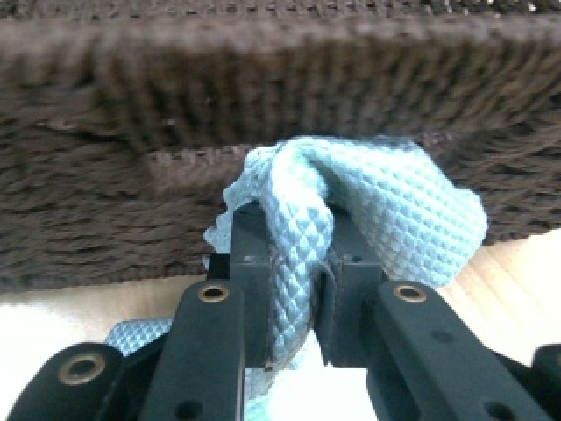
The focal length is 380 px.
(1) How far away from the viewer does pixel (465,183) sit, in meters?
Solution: 0.133m
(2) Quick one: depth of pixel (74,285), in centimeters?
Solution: 15.4cm
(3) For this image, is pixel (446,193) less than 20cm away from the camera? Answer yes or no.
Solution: yes
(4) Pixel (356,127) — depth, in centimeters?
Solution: 8.0cm
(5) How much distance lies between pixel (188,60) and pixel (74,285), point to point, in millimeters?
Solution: 124mm
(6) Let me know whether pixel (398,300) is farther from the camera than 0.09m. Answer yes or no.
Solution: no
